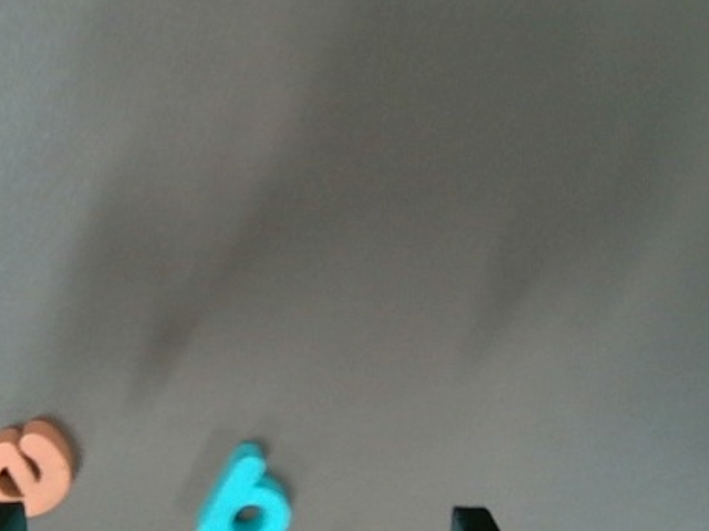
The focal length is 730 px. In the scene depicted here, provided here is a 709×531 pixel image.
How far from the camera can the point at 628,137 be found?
22.5cm

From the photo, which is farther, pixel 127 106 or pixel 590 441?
pixel 590 441

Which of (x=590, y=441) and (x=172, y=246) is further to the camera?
(x=590, y=441)

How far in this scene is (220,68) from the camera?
189mm

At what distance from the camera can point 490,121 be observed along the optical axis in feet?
0.697

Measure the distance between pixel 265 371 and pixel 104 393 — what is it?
47mm

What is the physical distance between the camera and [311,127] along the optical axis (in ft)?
0.655

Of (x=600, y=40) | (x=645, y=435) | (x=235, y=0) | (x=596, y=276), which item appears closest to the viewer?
(x=235, y=0)

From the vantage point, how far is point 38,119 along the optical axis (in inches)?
7.13

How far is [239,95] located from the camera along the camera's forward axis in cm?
19.2

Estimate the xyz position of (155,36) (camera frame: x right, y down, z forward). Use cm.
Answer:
(-5.1, -5.9, 18.3)

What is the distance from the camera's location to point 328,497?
0.233 meters

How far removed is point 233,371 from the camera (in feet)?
0.700

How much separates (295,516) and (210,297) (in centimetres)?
7.8

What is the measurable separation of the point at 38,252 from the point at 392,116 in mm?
103

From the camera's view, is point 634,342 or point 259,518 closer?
point 259,518

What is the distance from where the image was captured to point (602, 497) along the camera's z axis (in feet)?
0.851

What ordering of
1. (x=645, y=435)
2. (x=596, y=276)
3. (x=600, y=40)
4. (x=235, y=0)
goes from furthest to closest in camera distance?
(x=645, y=435) → (x=596, y=276) → (x=600, y=40) → (x=235, y=0)

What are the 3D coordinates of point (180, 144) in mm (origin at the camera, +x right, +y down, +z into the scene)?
(-47, -32, 192)

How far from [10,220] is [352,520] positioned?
0.459 feet

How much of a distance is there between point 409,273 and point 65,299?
0.323 ft

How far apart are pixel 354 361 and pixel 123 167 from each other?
0.088 m

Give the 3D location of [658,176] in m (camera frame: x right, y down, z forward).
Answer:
(0.093, -0.027, 0.231)
